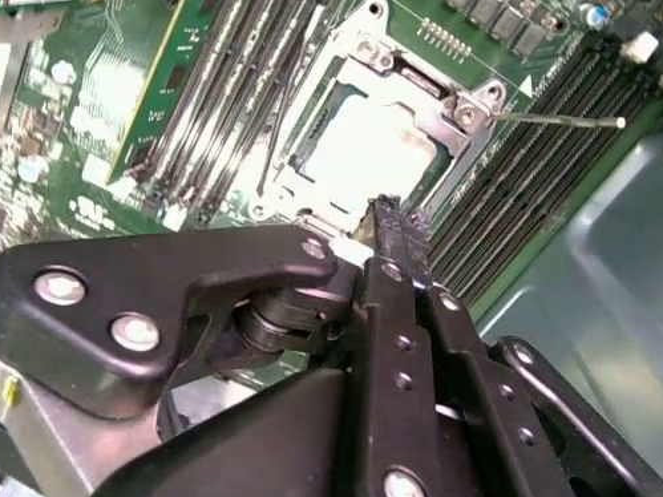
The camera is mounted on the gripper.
1. The point at column 521, row 211 further away than the point at column 129, row 278? Return a boolean.
true
2. How far into the scene is the point at column 561, row 173, counting from the camera? (Unit: millimeters)
220 mm
3. Is the separation between the point at column 598, row 49 and the camera under 400 mm? Return a boolean.
true
4. Note to self: check how much farther the point at column 265, row 323 is from the camera than the point at column 80, row 311. (Unit: millimeters)
37 mm
5. Would the point at column 440, row 416 be more than 38 mm from the camera in this shot? Return a boolean.
true
6. In three-dimensional space, how far apart are the point at column 129, row 278 and the point at column 265, row 323? (Unit: millimeters)
34 mm
7. What distance is there between the point at column 598, row 49 and the point at column 521, row 211? (Unit: millimeters)
69 mm
8. Estimate the true distance between the point at column 80, row 311 and the point at column 440, row 416. (Unit: millimeters)
60 mm
